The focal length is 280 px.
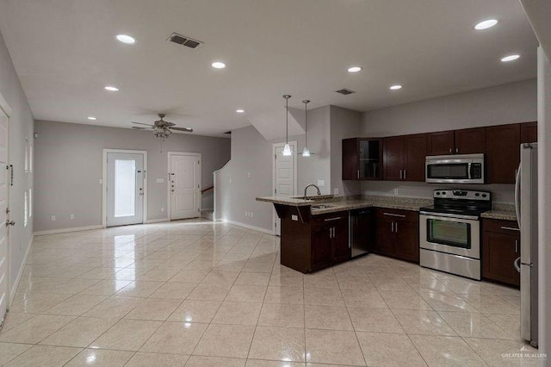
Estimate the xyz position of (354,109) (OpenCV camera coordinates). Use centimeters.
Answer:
(156, -145, 553)

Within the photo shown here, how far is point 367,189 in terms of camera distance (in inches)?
224

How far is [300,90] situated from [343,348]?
3477 millimetres

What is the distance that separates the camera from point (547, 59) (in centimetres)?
128

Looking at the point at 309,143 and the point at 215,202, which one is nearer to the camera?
the point at 309,143

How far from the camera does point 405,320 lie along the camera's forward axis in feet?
8.98

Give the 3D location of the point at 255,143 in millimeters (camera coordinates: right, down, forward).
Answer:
(-520, -1029, 7191)

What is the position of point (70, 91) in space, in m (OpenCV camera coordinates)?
(-3.26, -1.45, 4.44)

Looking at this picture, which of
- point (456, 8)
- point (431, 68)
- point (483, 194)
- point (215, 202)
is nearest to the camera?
point (456, 8)

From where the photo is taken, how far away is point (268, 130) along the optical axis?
6.35 meters

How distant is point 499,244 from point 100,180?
850 centimetres

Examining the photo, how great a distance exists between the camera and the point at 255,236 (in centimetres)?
652

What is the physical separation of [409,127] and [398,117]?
0.29m

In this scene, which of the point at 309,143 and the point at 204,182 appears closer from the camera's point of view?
the point at 309,143

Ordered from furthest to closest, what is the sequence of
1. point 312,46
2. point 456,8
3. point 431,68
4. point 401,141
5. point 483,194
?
point 401,141
point 483,194
point 431,68
point 312,46
point 456,8

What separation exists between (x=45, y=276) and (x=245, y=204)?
4419 millimetres

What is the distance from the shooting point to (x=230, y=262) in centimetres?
461

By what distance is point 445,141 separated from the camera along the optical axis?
4.37 metres

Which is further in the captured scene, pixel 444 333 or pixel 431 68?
pixel 431 68

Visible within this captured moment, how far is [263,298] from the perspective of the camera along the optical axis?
3252 millimetres

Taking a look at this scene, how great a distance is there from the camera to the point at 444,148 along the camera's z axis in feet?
14.4

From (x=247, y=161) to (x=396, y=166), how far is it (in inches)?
151

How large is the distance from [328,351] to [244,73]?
3238 mm
